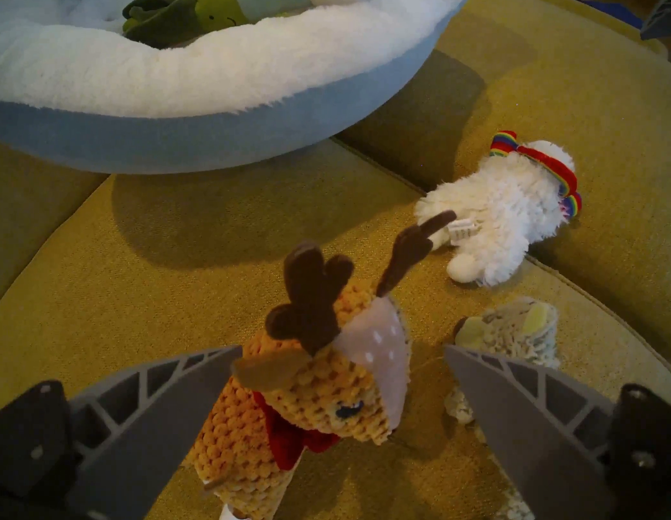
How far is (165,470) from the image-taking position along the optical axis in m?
0.072

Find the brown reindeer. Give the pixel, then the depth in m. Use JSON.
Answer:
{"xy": [333, 395], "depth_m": 0.106}

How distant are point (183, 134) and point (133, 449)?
17.6cm

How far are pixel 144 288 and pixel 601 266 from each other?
0.415 m

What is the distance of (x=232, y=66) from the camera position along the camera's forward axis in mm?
178

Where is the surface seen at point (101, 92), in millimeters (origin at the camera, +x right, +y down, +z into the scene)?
(-132, -95, 154)

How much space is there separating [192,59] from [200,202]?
14.9 cm

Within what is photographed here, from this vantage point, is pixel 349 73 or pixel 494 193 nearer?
pixel 349 73

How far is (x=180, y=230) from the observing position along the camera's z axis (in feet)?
0.944

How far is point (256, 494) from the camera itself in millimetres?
138

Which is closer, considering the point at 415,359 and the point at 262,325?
the point at 415,359

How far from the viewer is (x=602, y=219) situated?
25.6cm

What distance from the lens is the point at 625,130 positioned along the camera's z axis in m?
0.285

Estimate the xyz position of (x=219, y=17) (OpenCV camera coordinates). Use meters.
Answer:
(-0.096, -0.200, 0.231)

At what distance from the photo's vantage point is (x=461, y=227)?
0.770 ft

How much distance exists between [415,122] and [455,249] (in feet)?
0.549

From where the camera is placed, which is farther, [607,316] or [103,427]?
[607,316]

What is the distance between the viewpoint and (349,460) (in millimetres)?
184
